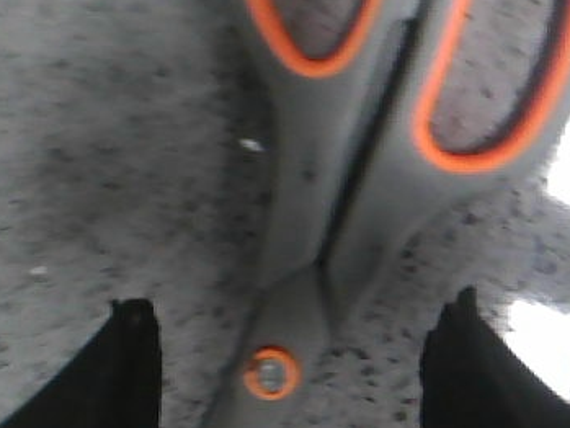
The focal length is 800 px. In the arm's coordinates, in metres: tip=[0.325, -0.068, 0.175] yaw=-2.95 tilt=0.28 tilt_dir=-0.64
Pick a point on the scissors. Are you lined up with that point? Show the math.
Scissors: pixel (363, 167)
Where the gripper would land: (334, 260)
Error right in the picture ≈ 0.005 m
Error up in the picture ≈ 0.019 m
Picture right, in the arm's axes = (cos(yaw), sin(yaw)) = (cos(-2.95), sin(-2.95)) = (-0.982, -0.190)
Picture up, in the arm's axes = (-sin(yaw), cos(yaw)) = (0.190, -0.982)
Move = error right × picture right + error up × picture up = 0.005 × (-0.982, -0.190) + 0.019 × (0.190, -0.982) = (-0.001, -0.020) m
New position = tip + move = (0.325, -0.068) + (-0.001, -0.020) = (0.324, -0.088) m
Distance to move = √((-0.001)² + (-0.020)²) = 0.02002 m
Lined up (within 0.02 m)? 0.02002 ≥ 0.02, so no
